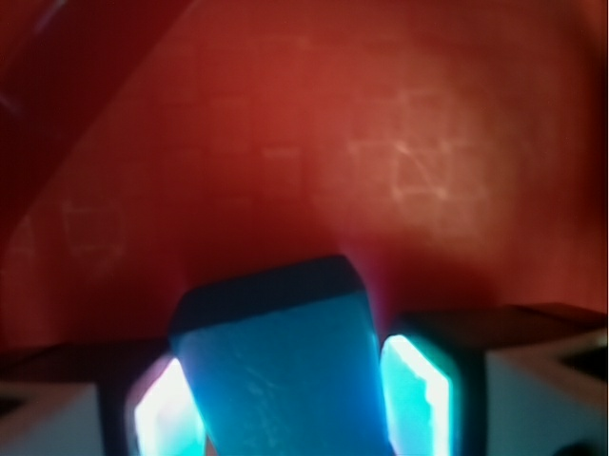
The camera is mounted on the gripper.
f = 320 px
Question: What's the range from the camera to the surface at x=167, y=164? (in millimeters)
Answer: It's about 64 mm away.

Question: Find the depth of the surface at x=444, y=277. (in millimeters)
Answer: Roughly 75 mm from the viewpoint.

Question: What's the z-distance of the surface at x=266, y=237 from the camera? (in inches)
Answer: 2.7 in from the camera.

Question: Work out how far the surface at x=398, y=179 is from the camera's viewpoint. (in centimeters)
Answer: Estimated at 6.9 cm.

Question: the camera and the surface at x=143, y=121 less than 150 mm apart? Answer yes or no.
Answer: Yes.

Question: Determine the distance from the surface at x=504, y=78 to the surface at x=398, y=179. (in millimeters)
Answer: Just about 32 mm.

